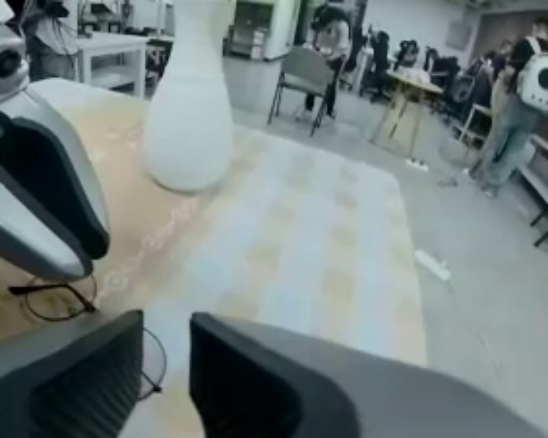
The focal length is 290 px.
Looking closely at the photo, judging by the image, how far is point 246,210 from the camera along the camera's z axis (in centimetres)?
32.3

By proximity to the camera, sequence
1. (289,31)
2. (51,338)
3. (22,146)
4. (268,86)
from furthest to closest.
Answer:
(289,31) → (268,86) → (22,146) → (51,338)

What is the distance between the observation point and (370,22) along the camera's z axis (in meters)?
4.540

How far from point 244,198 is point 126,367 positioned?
0.852ft

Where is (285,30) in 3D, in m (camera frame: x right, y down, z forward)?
(0.389, -3.307, 4.660)

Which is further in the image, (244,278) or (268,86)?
(268,86)

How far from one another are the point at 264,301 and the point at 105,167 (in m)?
0.246

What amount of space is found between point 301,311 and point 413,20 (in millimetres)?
5877

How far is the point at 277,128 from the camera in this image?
2807 millimetres

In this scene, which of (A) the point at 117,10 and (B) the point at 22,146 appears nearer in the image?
(B) the point at 22,146

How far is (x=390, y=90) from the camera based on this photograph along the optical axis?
4.463 meters

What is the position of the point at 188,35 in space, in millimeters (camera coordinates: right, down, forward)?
(-70, -168, 226)

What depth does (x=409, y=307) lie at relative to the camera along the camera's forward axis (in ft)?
0.912

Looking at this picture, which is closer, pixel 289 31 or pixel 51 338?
pixel 51 338

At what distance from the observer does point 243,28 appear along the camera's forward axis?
456.5 cm

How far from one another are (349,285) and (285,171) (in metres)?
0.193

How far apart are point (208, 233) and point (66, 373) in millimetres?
222

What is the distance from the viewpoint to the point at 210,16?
0.705 ft

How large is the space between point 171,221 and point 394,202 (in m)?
0.309

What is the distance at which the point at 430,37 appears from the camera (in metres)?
4.444

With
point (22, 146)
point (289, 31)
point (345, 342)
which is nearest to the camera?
point (22, 146)

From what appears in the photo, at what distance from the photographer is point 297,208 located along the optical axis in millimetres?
352

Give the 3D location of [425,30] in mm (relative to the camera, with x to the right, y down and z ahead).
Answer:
(2793, -3010, 4408)
